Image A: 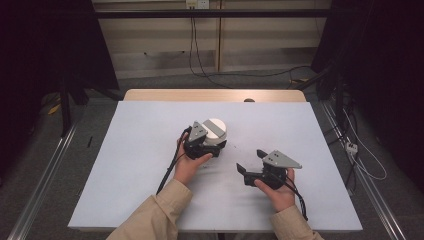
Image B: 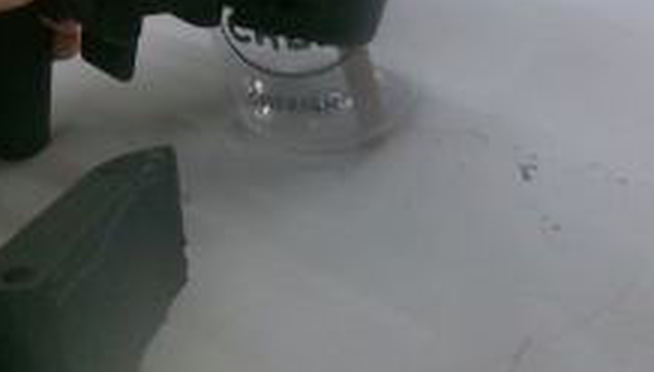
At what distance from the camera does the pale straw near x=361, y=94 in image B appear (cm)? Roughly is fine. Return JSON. {"result_cm": 20}
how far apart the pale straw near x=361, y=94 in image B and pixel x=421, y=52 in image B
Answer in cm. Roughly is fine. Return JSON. {"result_cm": 7}
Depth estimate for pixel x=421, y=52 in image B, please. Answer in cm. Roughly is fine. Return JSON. {"result_cm": 26}
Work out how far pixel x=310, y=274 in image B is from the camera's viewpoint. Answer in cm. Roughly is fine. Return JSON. {"result_cm": 18}
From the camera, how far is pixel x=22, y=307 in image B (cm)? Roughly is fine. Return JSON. {"result_cm": 7}
